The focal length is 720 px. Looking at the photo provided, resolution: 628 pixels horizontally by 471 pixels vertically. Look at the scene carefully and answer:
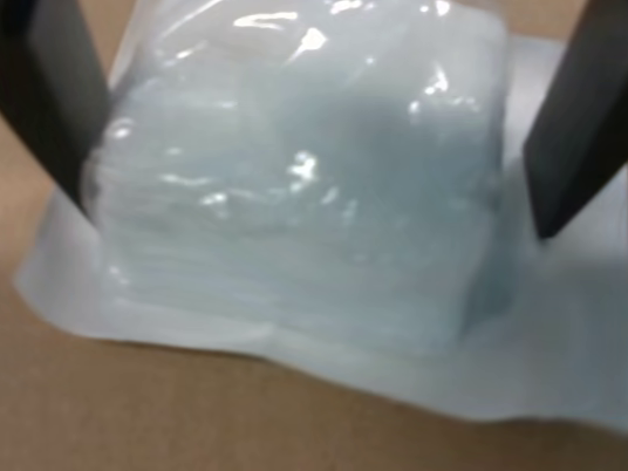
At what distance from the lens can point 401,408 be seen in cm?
10.4

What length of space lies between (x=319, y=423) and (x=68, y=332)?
0.040m

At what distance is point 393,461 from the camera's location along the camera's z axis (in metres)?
0.100

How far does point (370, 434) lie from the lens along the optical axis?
0.334 feet

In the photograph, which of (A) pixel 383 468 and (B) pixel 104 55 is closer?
(A) pixel 383 468

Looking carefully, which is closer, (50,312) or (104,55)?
(50,312)

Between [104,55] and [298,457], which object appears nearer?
[298,457]

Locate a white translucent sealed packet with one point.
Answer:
(298, 169)

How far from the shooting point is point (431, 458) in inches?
3.95

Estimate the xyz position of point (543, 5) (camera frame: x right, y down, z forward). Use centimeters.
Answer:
(4.5, -4.6, 14.5)

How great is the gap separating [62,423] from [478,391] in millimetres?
59

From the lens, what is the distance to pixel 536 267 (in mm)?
113

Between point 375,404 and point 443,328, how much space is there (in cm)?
1.5

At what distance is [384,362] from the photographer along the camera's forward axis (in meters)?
0.105

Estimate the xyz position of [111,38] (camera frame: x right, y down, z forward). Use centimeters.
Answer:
(-3.9, -3.8, 13.9)

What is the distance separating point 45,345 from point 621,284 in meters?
0.088

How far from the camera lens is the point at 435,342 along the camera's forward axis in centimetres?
10.4

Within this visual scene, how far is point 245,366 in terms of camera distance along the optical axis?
10.6cm
